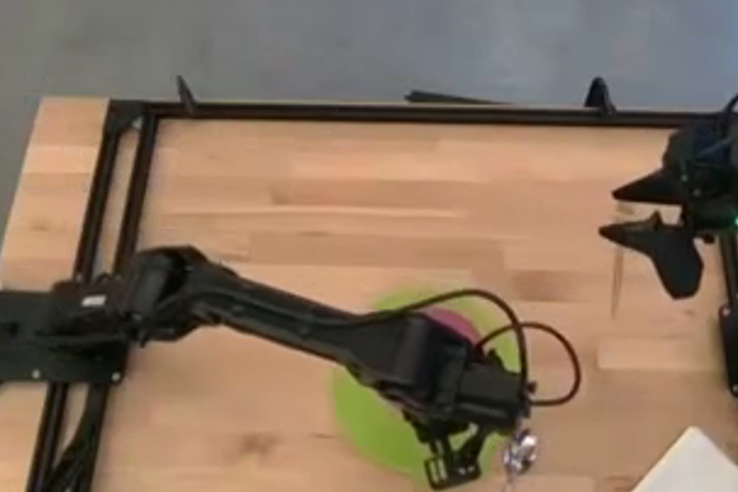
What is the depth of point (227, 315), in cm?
67.3
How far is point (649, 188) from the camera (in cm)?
79.0
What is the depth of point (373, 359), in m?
0.675
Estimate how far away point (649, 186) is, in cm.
78.8
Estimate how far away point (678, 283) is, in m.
0.691
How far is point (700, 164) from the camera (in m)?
0.668
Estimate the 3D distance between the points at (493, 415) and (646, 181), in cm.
28.2
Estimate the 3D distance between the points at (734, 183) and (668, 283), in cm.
10.6
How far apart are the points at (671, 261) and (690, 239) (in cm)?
3.1
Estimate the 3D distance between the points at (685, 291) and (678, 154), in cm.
12.2
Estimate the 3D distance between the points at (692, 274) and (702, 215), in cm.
6.0
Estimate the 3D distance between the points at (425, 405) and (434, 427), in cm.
16.2
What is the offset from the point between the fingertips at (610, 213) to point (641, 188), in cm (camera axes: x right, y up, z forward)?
3.2, 2.5, -0.2
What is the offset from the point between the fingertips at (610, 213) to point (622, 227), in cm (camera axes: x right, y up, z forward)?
0.2, -1.6, -4.0
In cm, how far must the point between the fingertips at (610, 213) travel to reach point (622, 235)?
4.6
